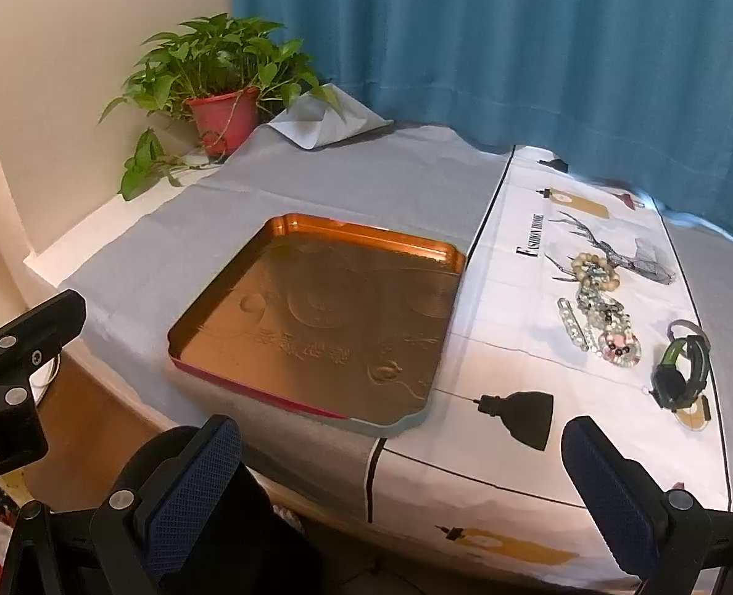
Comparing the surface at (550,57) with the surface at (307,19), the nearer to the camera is the surface at (550,57).
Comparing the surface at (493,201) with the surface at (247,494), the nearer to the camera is the surface at (247,494).
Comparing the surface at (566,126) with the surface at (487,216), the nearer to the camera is the surface at (487,216).
